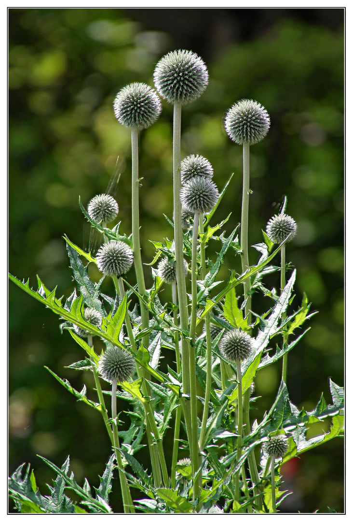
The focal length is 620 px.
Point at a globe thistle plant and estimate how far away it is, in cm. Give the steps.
Location: (275, 454)
Edge pixels: (273, 511), (276, 437)
Apparent size = sqrt((276 - 273)**2 + (511 - 437)**2) = 74 px
True size ~ 7.6 cm
Distance = focal length * true size / apparent size = 620 * 7.6 / 74 = 63.7 cm
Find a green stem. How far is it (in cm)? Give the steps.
Location: (181, 265)
Edge pixels: (175, 103), (191, 458)
Apparent size = sqrt((191 - 175)**2 + (458 - 103)**2) = 355 px
True size ~ 33.5 cm
Distance = focal length * true size / apparent size = 620 * 33.5 / 355 = 58.5 cm
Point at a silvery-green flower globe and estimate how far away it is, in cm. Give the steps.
Location: (181, 77)
Edge pixels: (156, 89), (204, 65)
Apparent size = sqrt((204 - 156)**2 + (89 - 65)**2) = 54 px
True size ~ 5.4 cm
Distance = focal length * true size / apparent size = 620 * 5.4 / 54 = 62.0 cm
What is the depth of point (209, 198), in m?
0.637
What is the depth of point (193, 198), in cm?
63.5
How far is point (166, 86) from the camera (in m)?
0.620
